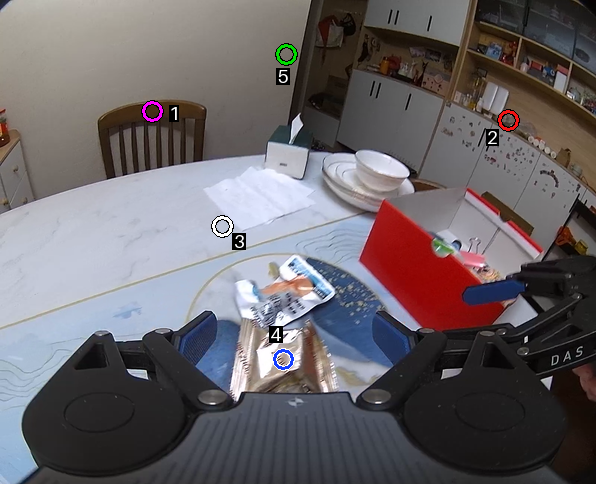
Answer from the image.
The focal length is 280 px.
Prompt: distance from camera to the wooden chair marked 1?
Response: 903 millimetres

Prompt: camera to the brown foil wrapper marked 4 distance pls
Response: 230 millimetres

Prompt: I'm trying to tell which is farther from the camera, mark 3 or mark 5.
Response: mark 5

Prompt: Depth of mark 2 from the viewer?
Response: 1420 millimetres

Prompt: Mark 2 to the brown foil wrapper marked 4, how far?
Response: 2212 millimetres

